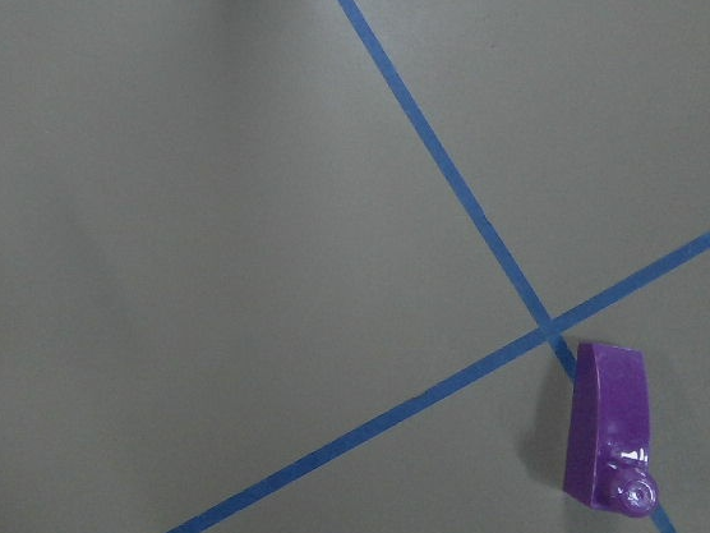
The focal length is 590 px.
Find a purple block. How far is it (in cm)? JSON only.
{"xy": [609, 433], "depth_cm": 34.5}
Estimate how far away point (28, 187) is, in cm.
41.8
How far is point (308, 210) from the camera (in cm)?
40.9
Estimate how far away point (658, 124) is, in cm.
41.0
